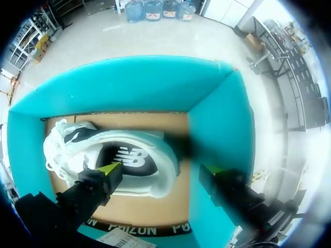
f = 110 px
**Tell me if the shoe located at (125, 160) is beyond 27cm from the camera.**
No.

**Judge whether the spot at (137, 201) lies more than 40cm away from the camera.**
No.

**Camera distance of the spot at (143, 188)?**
10.8cm.

